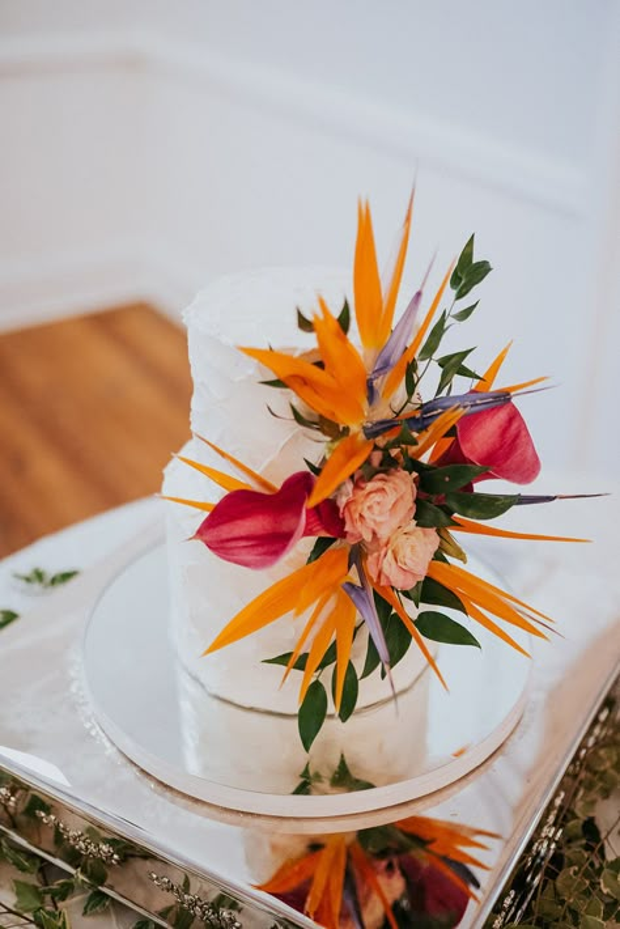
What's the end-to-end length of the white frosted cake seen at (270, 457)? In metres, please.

0.324

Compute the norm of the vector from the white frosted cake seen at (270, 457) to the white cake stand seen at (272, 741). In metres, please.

0.231

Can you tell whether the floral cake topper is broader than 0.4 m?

no

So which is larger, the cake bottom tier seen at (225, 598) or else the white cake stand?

white cake stand

